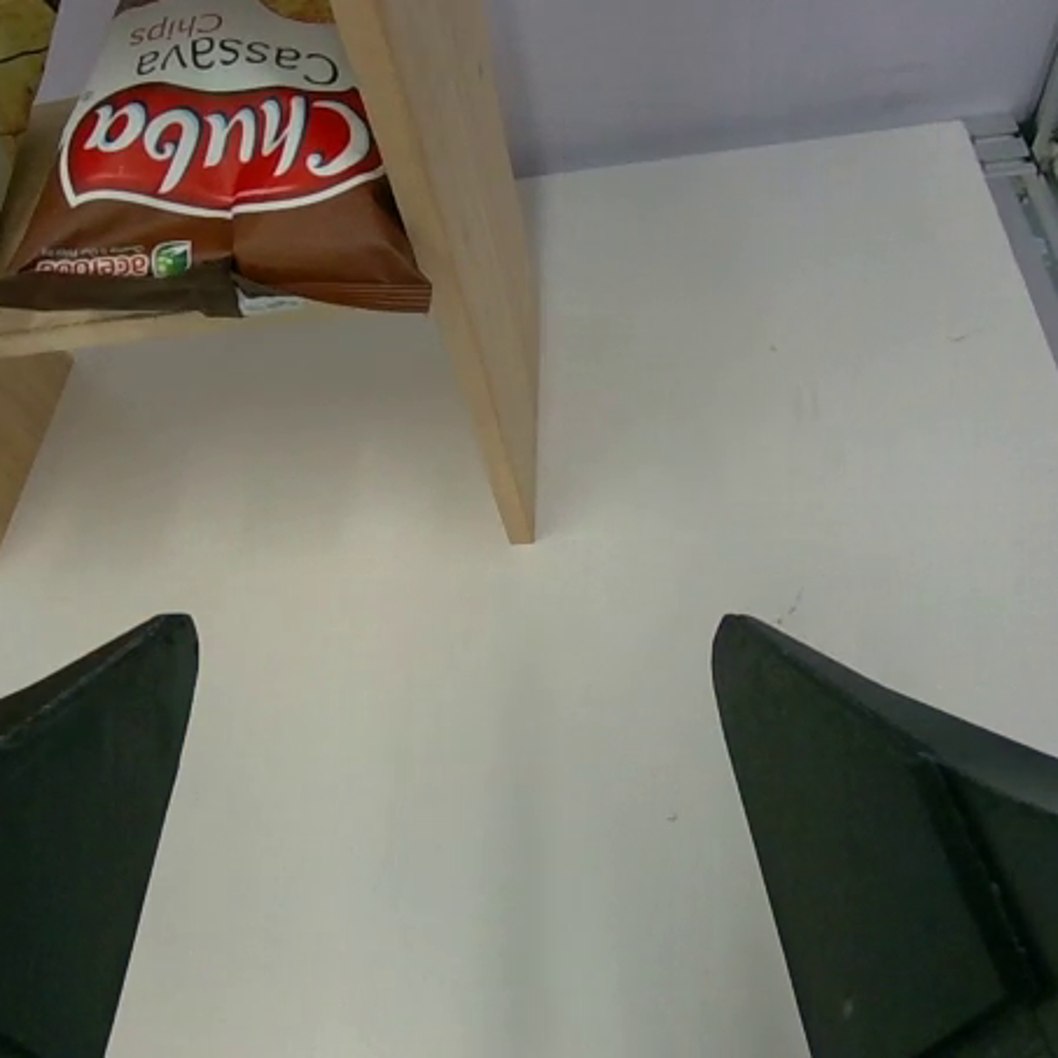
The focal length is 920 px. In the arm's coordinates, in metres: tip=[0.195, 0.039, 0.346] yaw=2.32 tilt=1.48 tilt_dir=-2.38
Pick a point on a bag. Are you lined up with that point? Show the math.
Bag: at (220, 188)
Going straight down, the gripper lands at: (625, 963)
Offset right in the picture ≈ -0.112 m
Offset up in the picture ≈ 0.249 m
Picture right, in the arm's axes = (cos(yaw), sin(yaw)) = (cos(2.32), sin(2.32)) = (-0.681, 0.732)
Picture up, in the arm's axes = (-sin(yaw), cos(yaw)) = (-0.732, -0.681)
Move = offset right * picture right + offset up * picture up = -0.112 * (-0.681, 0.732) + 0.249 * (-0.732, -0.681) = (-0.106, -0.252) m
Target = tip + move = (0.195, 0.039) + (-0.106, -0.252) = (0.089, -0.213) m
Length of the move = sqrt((-0.106)^2 + (-0.252)^2) = 0.273 m
Lined up (within 0.02 m)? 0.273 >= 0.02, so no
